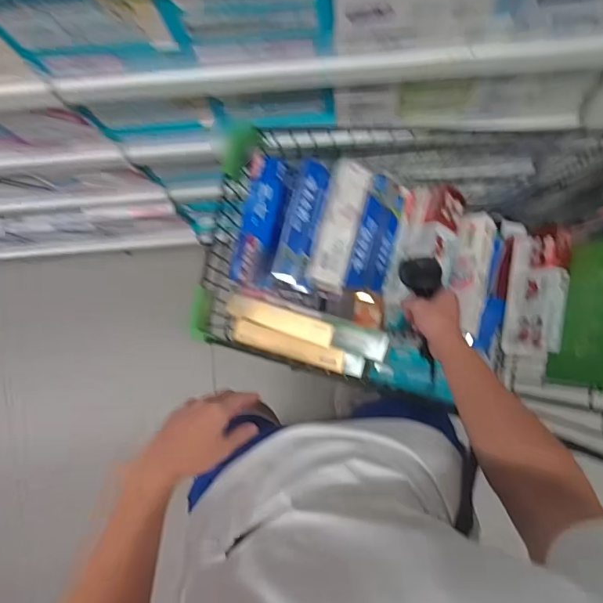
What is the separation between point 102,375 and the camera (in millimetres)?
1772

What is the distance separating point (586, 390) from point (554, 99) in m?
0.52

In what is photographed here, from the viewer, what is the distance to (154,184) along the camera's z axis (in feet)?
3.71

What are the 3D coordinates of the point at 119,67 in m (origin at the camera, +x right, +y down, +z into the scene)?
(-0.264, -0.341, 0.732)

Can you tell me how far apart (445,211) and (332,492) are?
1.880 feet

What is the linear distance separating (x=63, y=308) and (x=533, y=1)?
1.54 m

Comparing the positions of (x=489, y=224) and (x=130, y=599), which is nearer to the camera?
(x=130, y=599)

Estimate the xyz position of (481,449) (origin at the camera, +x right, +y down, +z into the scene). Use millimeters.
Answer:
(198, 163, 490)

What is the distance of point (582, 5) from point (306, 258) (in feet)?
1.70

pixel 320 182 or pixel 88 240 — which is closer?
pixel 320 182

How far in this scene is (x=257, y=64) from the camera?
728mm

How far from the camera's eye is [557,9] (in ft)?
2.04

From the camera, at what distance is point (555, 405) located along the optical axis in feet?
2.56

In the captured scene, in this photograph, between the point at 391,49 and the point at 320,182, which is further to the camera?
the point at 320,182

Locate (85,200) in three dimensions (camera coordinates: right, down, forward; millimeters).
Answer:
(-520, -242, 1203)

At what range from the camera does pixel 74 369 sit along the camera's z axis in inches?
68.41

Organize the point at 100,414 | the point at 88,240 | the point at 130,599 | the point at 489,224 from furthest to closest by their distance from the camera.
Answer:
the point at 100,414 → the point at 88,240 → the point at 489,224 → the point at 130,599

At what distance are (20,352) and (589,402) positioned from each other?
1.66 m

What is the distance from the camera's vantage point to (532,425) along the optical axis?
46.4 cm

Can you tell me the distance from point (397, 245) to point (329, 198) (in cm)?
15.7

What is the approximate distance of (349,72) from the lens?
2.403ft

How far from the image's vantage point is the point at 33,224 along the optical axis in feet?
4.25

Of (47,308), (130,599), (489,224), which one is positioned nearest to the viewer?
(130,599)
